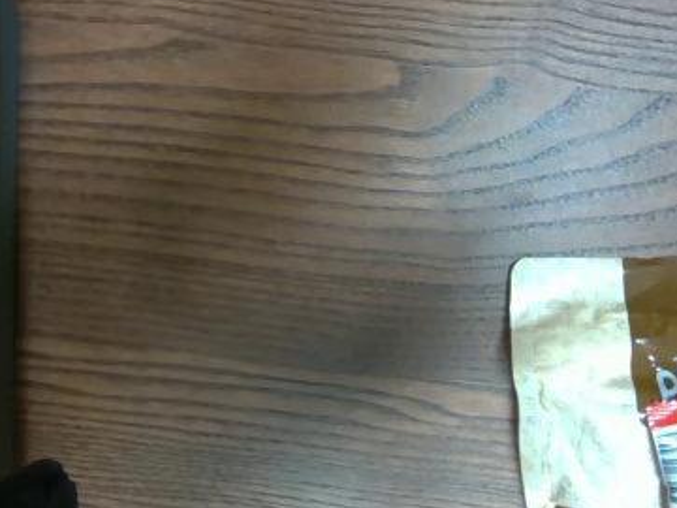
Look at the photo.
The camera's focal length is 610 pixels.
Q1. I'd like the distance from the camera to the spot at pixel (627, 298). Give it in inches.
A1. 9.0 inches

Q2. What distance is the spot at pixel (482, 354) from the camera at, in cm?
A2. 24.3 centimeters

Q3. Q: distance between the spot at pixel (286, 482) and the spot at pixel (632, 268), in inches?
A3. 6.6 inches

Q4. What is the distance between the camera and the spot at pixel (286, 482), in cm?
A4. 25.9 centimeters

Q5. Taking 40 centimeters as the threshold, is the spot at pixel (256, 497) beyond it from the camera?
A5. No

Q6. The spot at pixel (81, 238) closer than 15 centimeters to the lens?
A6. No

